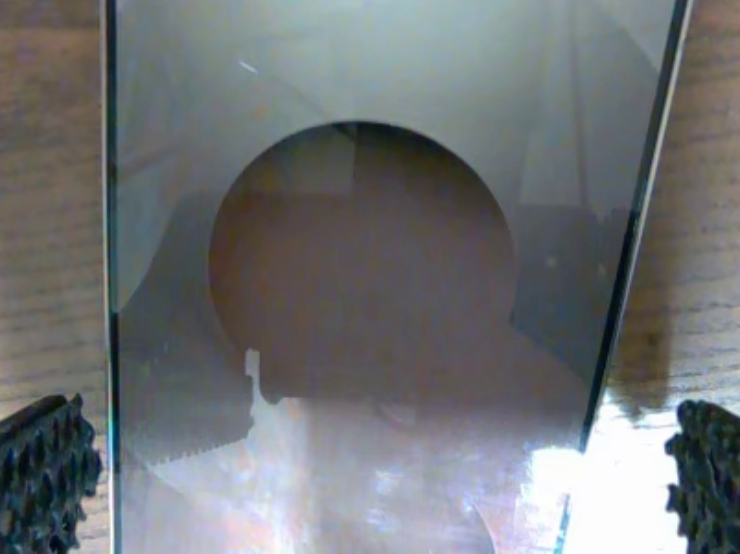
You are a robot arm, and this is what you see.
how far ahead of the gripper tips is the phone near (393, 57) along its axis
1 centimeter
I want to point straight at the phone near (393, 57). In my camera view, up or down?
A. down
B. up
B.
